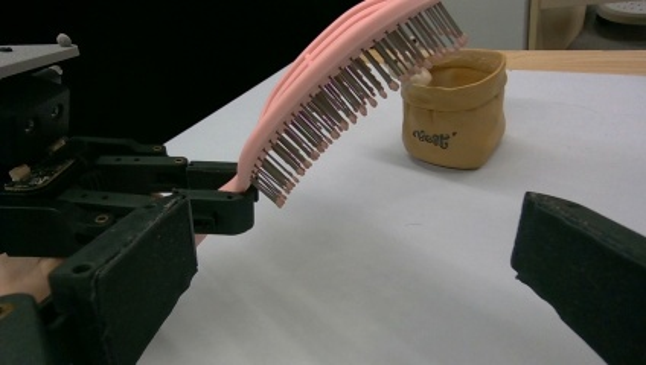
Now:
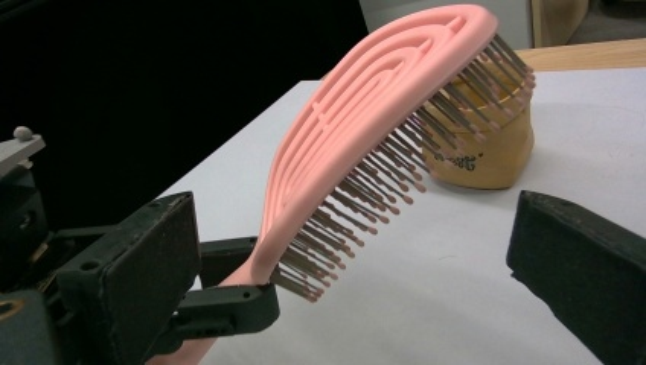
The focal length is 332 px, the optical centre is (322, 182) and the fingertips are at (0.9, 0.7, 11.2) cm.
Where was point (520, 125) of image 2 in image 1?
[492, 110]
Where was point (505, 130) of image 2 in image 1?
[478, 112]
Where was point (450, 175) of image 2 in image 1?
[424, 152]
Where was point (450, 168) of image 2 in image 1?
[425, 144]
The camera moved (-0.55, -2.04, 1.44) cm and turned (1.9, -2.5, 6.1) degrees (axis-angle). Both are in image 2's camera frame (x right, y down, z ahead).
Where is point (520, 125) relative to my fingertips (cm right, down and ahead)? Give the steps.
In image 1: (492, 110)
Lens distortion: small
With the camera's turn undone = (492, 110) rotated by (-1.9, 2.5, -6.1) degrees = (501, 101)
Parallax in y = 101 − 125 = -24 px
Pixels from centre = 101 − 182 = -81 px
Depth = (focal length × move down − pixels from centre × move ahead) / parallax = (332 × (-2.04) − (-81) × 1.44) / (-24) = (-677.28 − (-116.64)) / (-24) = -560.64 / (-24) = 23.4 cm
Right of the camera = (x − centre x) × depth / focal length = (520 − 322) × 23.4 / 332 = 14.0 cm
Down from the camera = (y − centre y) × depth / focal length = (125 − 182) × 23.4 / 332 = -4.0 cm
From the fingertips = (right, down, depth) − fingertips = (14.0, -4.0, 23.4) − (0.9, 0.7, 11.2) = (13.1, -4.7, 12.2) cm
Between the fingers? no
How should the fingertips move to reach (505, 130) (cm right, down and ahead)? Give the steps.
In image 1: (478, 112)
Lens distortion: small
With the camera's turn undone = (478, 112) rotated by (-1.9, 2.5, -6.1) degrees = (487, 105)
Parallax in y = 105 − 130 = -25 px
Pixels from centre = 105 − 182 = -77 px
Depth = (focal length × move down − pixels from centre × move ahead) / parallax = (332 × (-2.04) − (-77) × 1.44) / (-25) = (-677.28 − (-110.88)) / (-25) = -566.4 / (-25) = 22.7 cm
Right of the camera = (x − centre x) × depth / focal length = (505 − 322) × 22.7 / 332 = 12.5 cm
Down from the camera = (y − centre y) × depth / focal length = (130 − 182) × 22.7 / 332 = -3.6 cm
From the fingertips = (right, down, depth) − fingertips = (12.5, -3.6, 22.7) − (0.9, 0.7, 11.2) = (11.6, -4.3, 11.5) cm
Between the fingers? no
